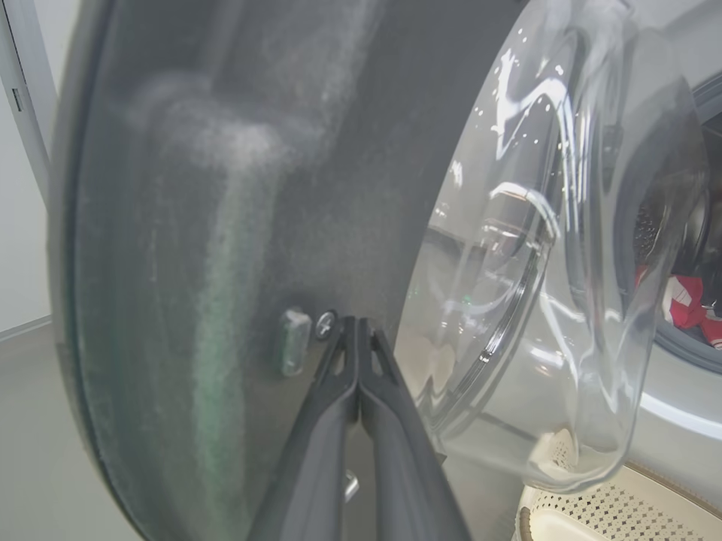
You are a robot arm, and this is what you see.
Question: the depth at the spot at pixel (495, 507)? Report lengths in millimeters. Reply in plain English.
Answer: Along the camera's viewing axis, the spot at pixel (495, 507) is 509 mm out.

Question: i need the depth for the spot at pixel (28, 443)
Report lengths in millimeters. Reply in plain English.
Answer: From where the picture was taken, the spot at pixel (28, 443) is about 504 mm away.

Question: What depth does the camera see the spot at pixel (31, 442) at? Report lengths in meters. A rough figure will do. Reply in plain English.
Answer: From the viewpoint of this photo, the spot at pixel (31, 442) is 0.50 m away.

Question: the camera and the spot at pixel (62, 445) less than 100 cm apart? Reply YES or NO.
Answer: YES

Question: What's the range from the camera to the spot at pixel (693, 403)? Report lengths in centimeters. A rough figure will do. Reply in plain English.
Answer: The spot at pixel (693, 403) is at a depth of 41 cm.

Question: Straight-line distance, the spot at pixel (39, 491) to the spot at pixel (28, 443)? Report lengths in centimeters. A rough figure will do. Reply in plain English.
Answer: In the real scene, the spot at pixel (39, 491) and the spot at pixel (28, 443) are separated by 9 cm, point to point.

